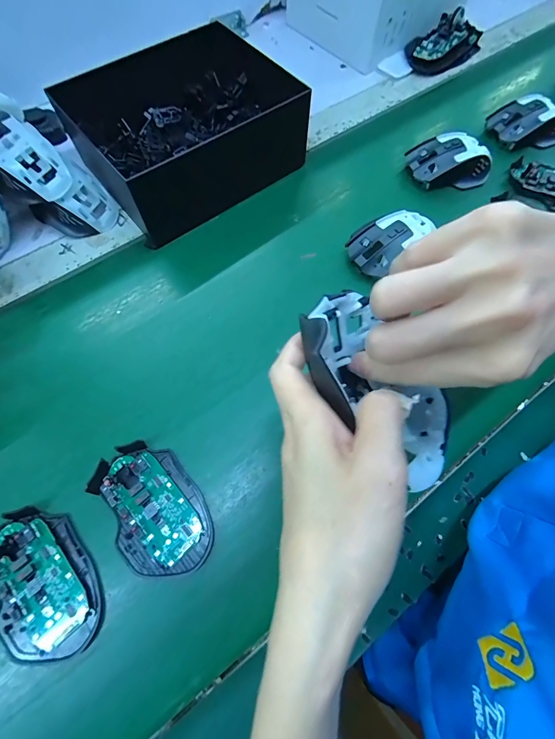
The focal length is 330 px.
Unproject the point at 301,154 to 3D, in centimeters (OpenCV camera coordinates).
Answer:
(3.0, -27.3, 42.3)

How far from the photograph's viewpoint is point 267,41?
0.56 meters

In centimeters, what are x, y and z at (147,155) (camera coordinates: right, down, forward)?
(-16.1, -26.6, 41.6)

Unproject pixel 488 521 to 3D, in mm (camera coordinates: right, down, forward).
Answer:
(156, 113, 248)

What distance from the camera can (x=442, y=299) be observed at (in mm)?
127

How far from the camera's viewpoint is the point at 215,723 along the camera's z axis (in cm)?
23.9

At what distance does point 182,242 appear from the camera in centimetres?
39.3

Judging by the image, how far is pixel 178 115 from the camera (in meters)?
0.44

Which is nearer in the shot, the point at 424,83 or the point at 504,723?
the point at 504,723

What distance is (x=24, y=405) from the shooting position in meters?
0.32

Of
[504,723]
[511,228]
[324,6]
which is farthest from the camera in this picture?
[324,6]

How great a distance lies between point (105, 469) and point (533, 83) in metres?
0.78

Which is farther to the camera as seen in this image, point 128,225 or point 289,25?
point 289,25

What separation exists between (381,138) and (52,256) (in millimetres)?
447

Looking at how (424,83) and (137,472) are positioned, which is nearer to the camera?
(137,472)

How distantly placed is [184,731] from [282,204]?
497 mm

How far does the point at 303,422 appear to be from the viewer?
15.2 centimetres

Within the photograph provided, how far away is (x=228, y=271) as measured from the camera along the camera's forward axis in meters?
0.37

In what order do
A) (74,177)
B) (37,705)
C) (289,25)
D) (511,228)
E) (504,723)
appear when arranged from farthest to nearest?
1. (289,25)
2. (74,177)
3. (37,705)
4. (504,723)
5. (511,228)

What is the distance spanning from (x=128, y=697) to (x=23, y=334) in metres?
0.34

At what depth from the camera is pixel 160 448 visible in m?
0.30

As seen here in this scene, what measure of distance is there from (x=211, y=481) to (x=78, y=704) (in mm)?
177

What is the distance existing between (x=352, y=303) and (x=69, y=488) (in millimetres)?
286
